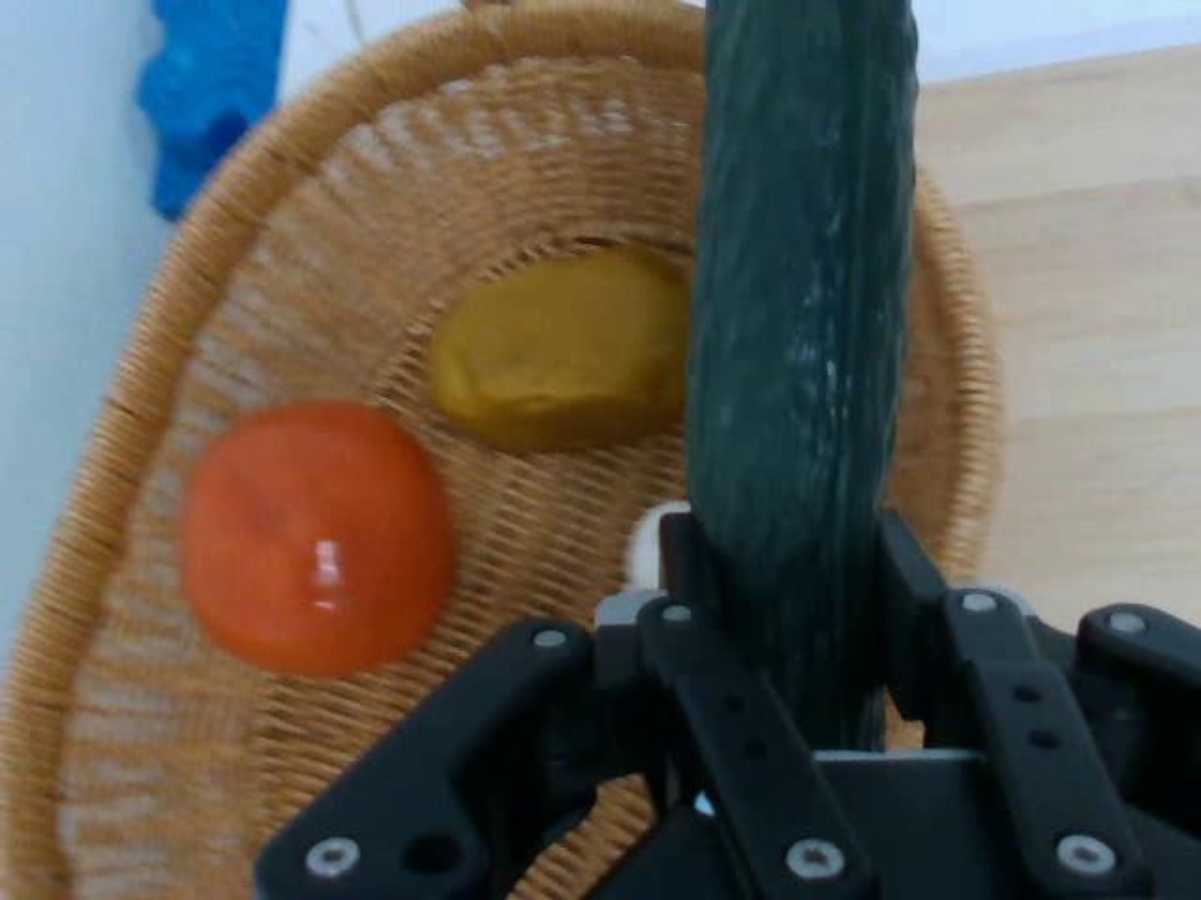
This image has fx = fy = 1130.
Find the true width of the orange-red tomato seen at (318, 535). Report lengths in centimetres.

8.2 centimetres.

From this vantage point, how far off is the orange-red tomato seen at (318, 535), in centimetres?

33.0 centimetres.

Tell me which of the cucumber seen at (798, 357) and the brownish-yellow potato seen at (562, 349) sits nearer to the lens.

The cucumber.

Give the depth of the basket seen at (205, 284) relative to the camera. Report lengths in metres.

0.367 metres.

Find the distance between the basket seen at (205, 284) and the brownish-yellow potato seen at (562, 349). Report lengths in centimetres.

12.6 centimetres.

